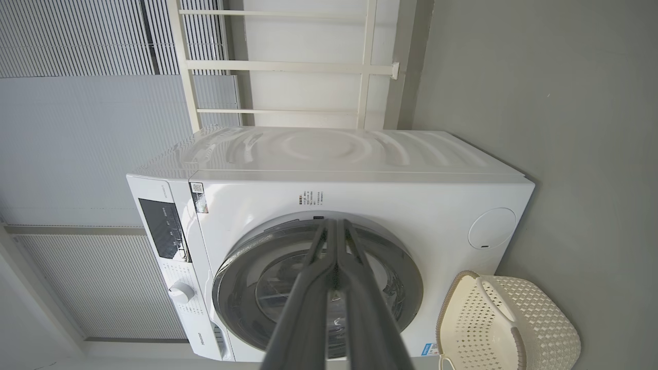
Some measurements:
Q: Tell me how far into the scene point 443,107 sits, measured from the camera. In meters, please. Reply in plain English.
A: The estimated depth of point 443,107 from the camera is 0.849 meters.
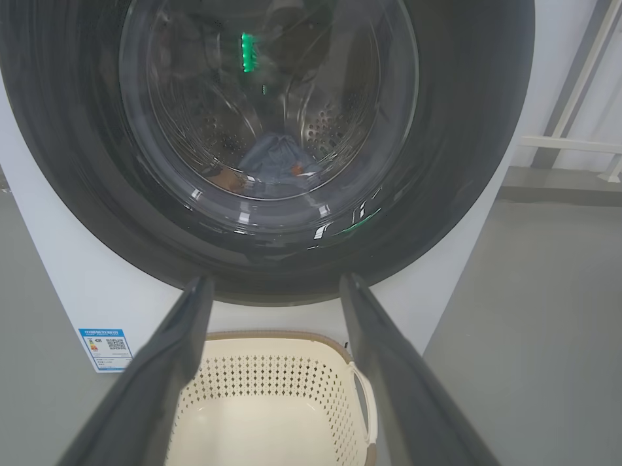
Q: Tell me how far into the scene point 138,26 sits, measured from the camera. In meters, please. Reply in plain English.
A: The estimated depth of point 138,26 from the camera is 0.267 meters.
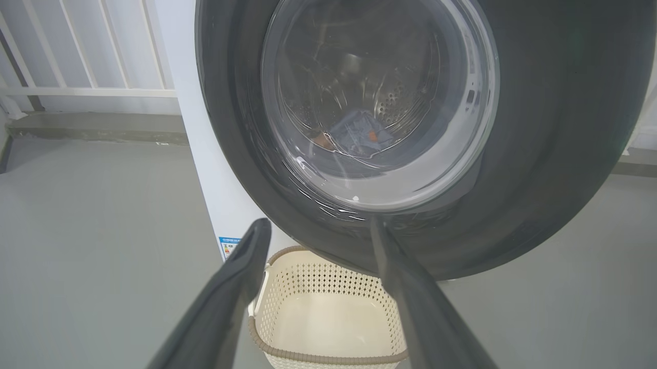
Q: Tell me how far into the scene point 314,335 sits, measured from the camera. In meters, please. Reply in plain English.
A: The estimated depth of point 314,335 from the camera is 0.499 meters.
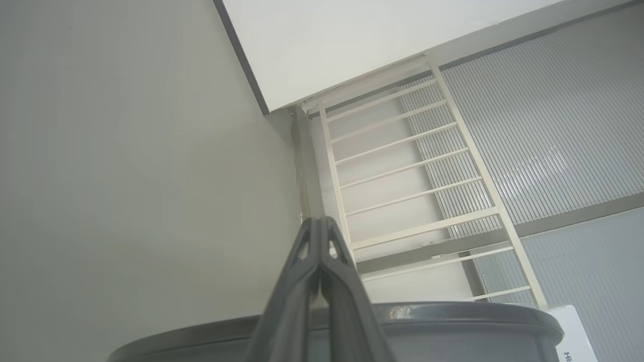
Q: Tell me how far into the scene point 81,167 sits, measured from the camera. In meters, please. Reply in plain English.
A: The estimated depth of point 81,167 from the camera is 0.506 meters.
